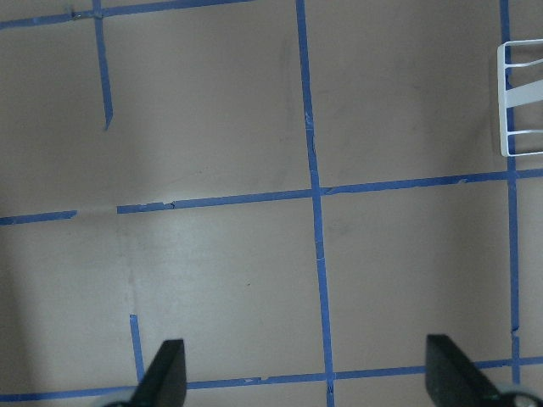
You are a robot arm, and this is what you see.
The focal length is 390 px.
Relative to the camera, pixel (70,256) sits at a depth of 51 cm.
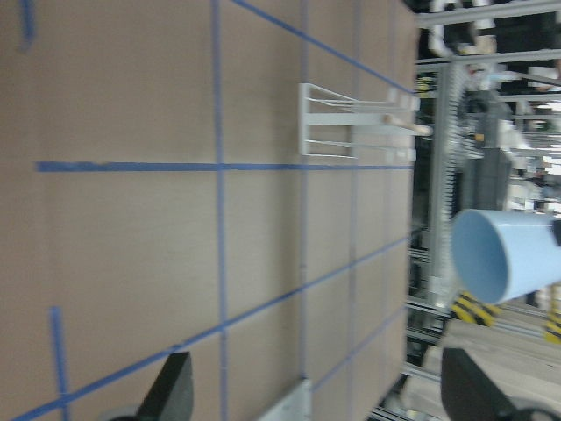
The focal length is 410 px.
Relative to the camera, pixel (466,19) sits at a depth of 124 cm.
